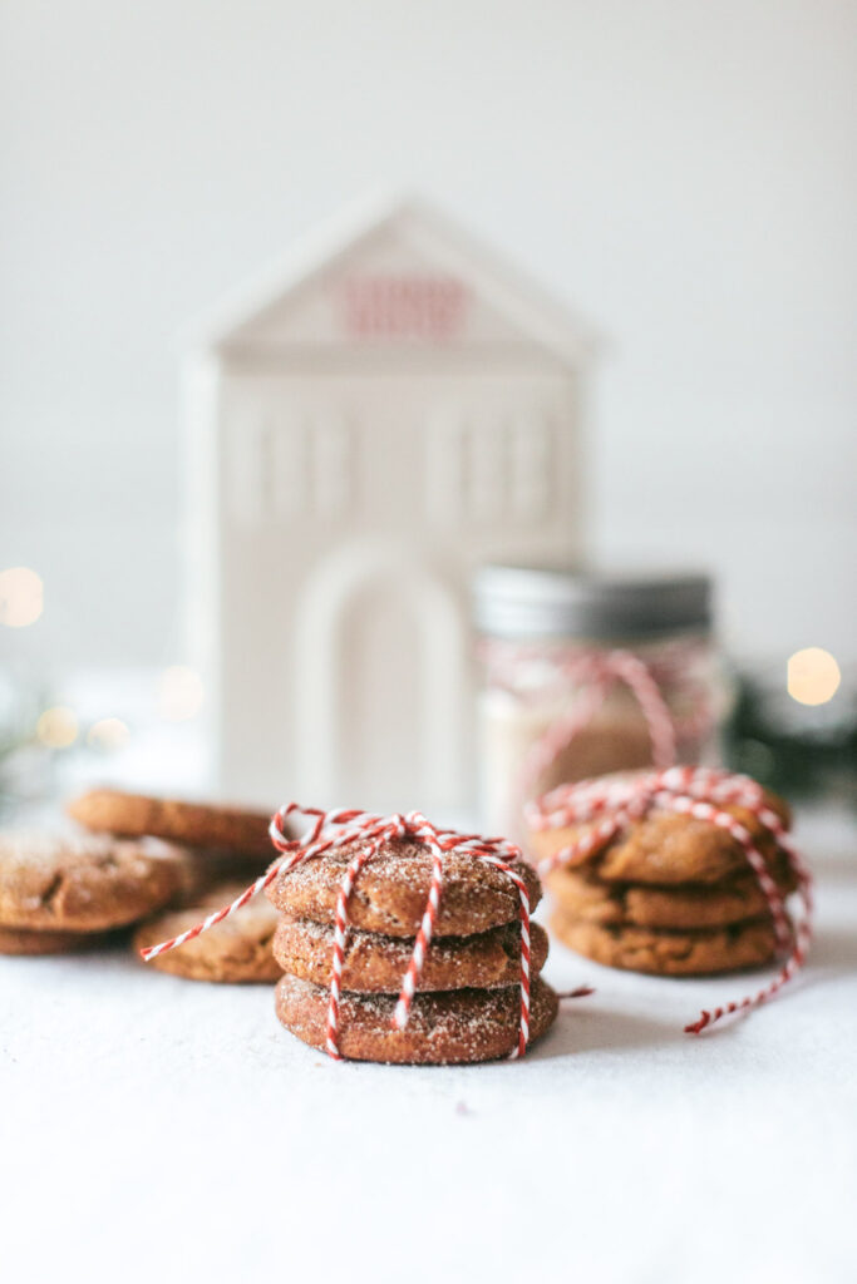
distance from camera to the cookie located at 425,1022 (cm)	47
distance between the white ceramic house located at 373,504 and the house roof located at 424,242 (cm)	9
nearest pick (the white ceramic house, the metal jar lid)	metal jar lid
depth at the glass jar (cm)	61
